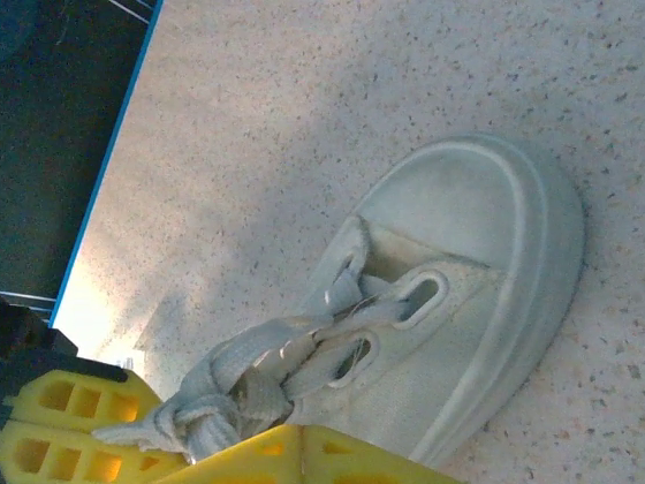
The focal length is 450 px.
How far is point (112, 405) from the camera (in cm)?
16.4
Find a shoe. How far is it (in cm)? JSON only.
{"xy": [435, 304], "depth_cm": 15.4}
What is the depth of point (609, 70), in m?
0.174
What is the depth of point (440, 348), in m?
0.153
